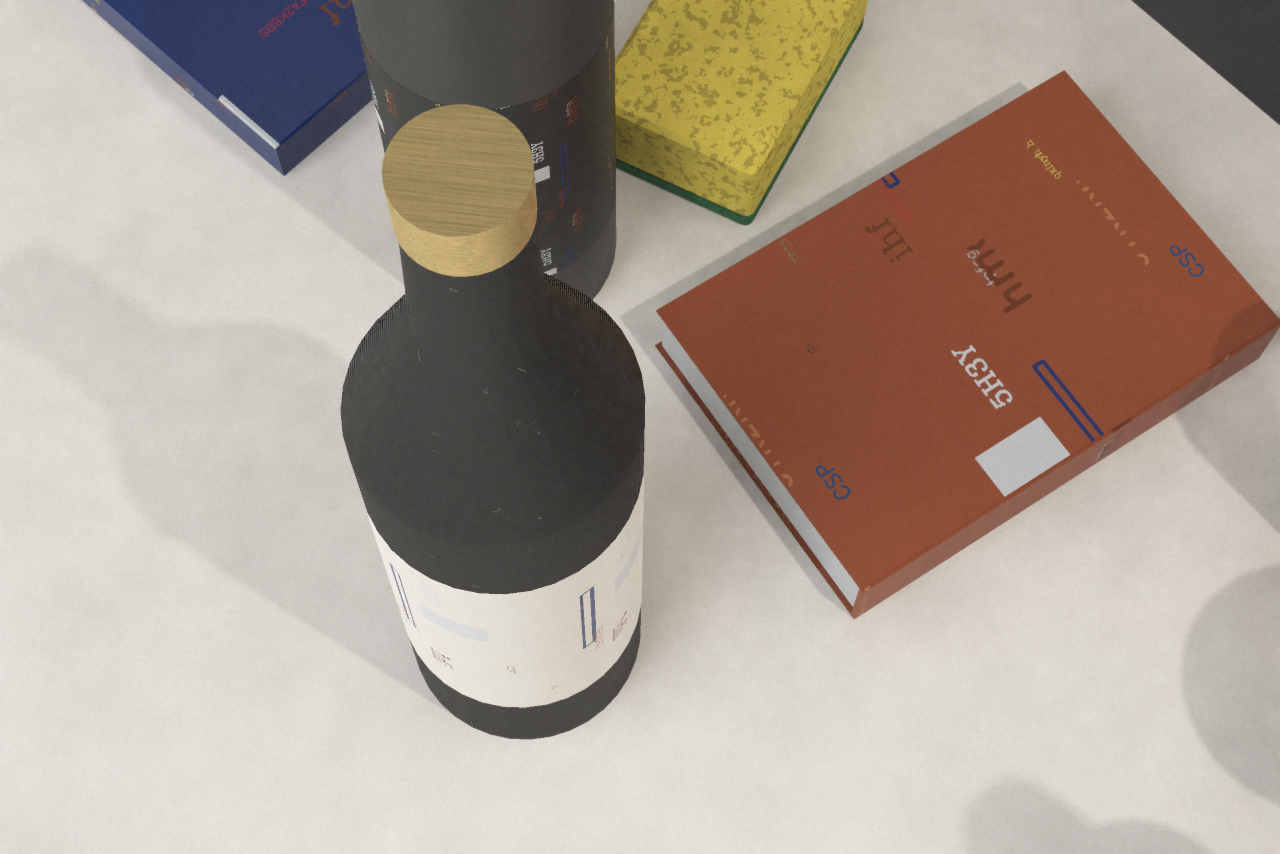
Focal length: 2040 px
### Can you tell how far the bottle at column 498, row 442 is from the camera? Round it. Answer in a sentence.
From the lens, the bottle at column 498, row 442 is about 47 centimeters away.

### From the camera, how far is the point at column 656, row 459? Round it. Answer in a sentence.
Along the camera's viewing axis, the point at column 656, row 459 is 70 centimeters out.

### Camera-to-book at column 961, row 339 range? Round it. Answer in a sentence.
From where the picture was taken, the book at column 961, row 339 is about 69 centimeters away.

